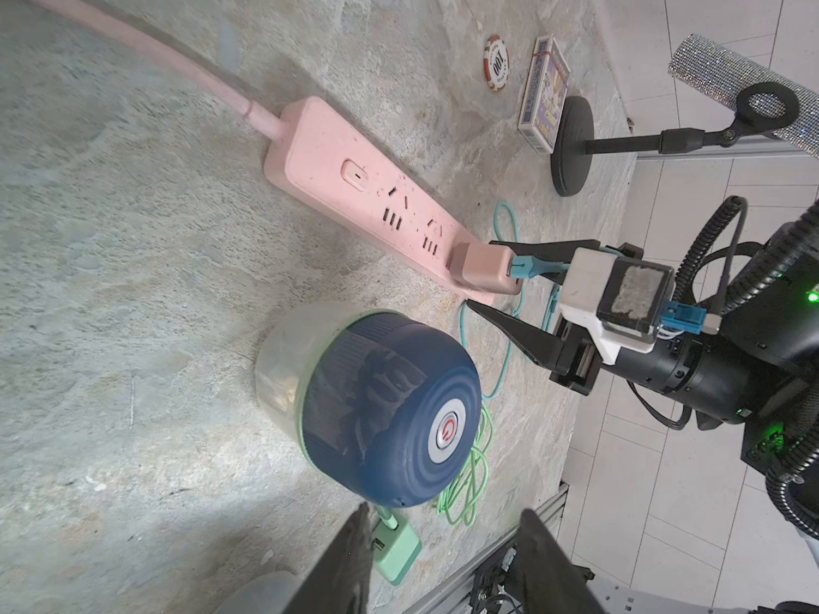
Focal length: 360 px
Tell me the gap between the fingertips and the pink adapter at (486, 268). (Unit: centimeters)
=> 19.0 centimetres.
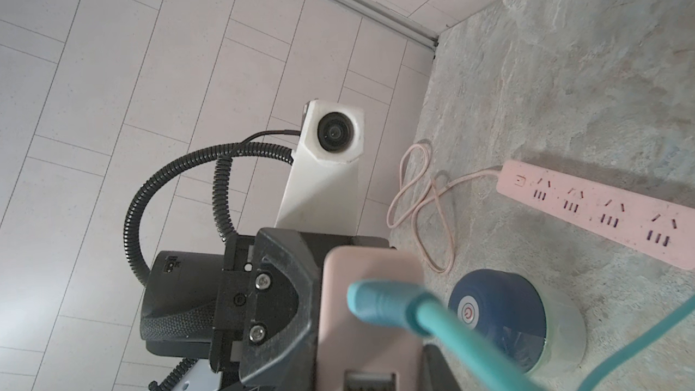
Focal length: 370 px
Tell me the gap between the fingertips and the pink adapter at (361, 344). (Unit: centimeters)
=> 1.4 centimetres.
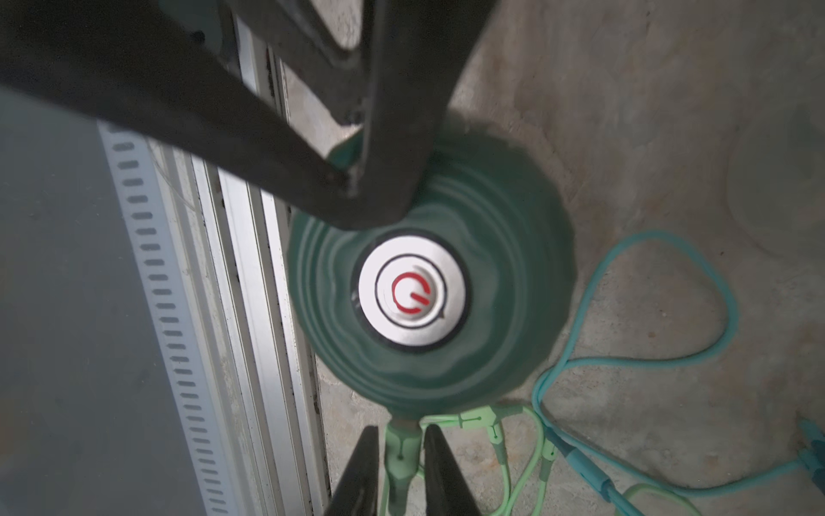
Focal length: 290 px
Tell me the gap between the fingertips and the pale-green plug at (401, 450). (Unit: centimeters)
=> 1.4 centimetres.
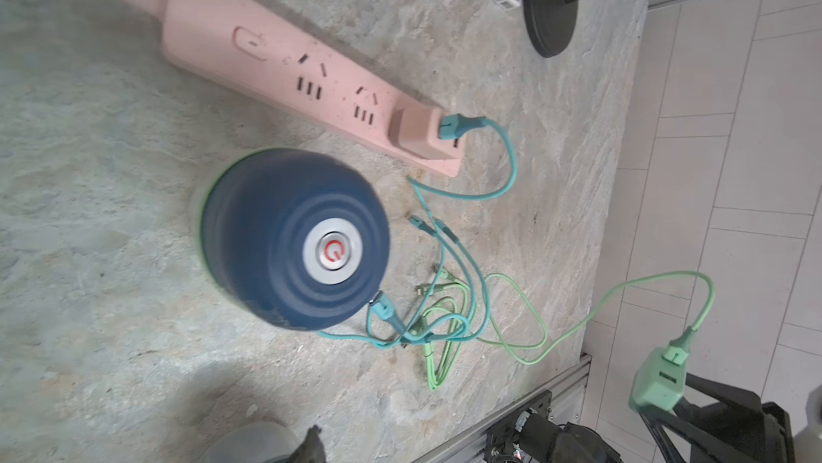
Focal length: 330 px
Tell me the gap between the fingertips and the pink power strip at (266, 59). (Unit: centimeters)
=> 21.1 centimetres.
